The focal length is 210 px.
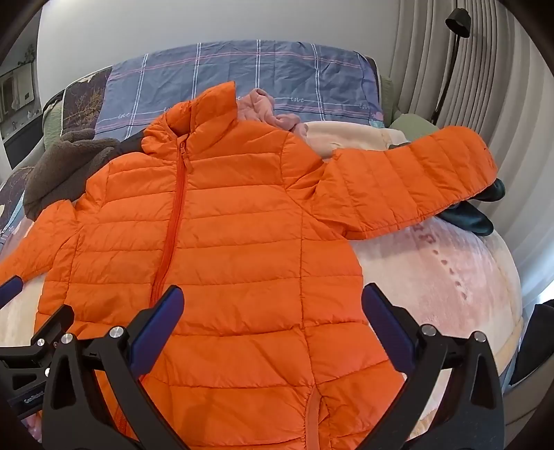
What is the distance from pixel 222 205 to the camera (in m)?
0.291

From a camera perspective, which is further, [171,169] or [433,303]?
[171,169]

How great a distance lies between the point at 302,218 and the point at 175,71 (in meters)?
1.067

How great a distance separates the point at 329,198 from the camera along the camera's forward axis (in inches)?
10.50

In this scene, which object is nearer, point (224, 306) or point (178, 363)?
point (178, 363)

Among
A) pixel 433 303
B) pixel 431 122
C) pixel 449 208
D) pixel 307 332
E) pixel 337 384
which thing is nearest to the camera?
pixel 337 384

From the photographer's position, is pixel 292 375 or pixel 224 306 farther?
pixel 224 306

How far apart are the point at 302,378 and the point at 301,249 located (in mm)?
136

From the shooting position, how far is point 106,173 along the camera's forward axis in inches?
11.71

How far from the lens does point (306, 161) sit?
32.1 centimetres

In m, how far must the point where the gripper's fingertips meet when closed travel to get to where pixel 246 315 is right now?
0.069

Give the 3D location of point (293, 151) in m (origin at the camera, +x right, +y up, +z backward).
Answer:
(0.031, 0.114, -0.321)

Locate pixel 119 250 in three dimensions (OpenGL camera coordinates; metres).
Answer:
(-0.203, -0.035, -0.222)

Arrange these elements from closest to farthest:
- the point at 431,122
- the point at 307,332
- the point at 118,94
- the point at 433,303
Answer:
the point at 307,332
the point at 433,303
the point at 118,94
the point at 431,122

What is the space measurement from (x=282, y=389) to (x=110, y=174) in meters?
0.413

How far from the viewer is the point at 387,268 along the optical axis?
24.1 centimetres

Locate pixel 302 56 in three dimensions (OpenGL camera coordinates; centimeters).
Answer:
(14.9, 88.0, -85.2)

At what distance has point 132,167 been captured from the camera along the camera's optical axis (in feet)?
1.004

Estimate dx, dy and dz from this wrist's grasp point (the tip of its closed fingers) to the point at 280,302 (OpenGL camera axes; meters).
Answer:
(0.005, -0.035, -0.054)

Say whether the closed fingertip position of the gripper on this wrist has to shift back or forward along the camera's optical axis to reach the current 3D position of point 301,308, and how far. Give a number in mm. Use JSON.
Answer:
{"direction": "forward", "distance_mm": 48}

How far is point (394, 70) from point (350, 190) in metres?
1.525

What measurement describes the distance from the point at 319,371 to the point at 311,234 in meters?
0.154

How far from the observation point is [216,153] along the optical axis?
324mm

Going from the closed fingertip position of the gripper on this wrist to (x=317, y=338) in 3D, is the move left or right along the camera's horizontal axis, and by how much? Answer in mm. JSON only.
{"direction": "right", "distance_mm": 35}

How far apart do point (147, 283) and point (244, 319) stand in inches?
4.55

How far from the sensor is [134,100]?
30.00 inches

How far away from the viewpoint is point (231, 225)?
0.863 ft
